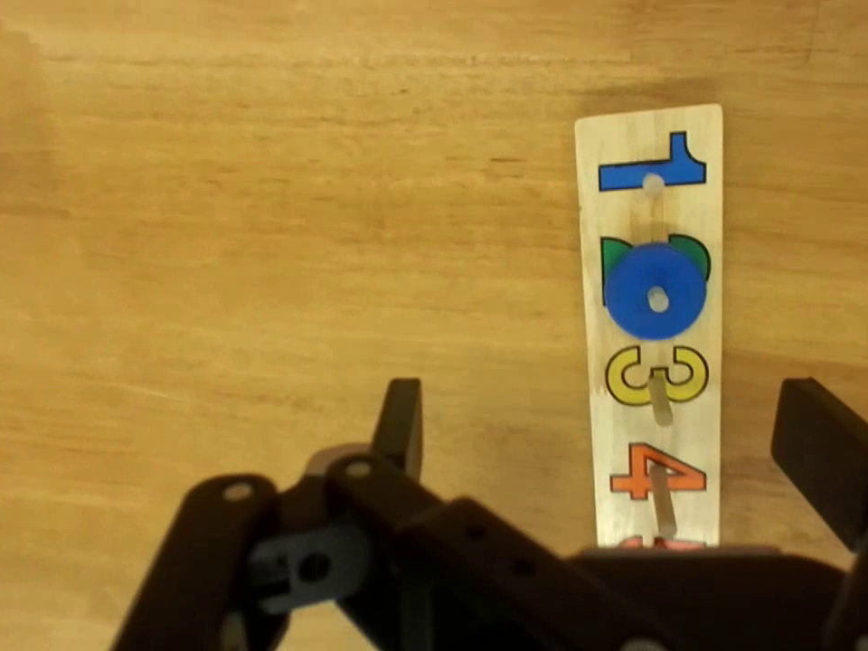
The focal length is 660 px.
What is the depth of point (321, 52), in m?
0.261
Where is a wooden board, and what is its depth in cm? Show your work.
Location: (649, 155)
Edges: (586, 328), (721, 326)
Size in pixels = sqrt((721 - 586)^2 + (328 - 326)^2) = 135 px
Physical size: about 5.4 cm
Distance from the camera = focal length * physical size / size in pixels = 660 * 5.4 / 135 = 26.4 cm
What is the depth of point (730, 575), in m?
0.092
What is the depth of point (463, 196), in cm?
27.2
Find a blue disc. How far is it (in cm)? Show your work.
Location: (653, 265)
Edges: (623, 330), (686, 256)
Size in pixels = sqrt((686 - 623)^2 + (330 - 256)^2) = 97 px
Physical size: about 3.8 cm
Distance from the camera = focal length * physical size / size in pixels = 660 * 3.8 / 97 = 25.9 cm
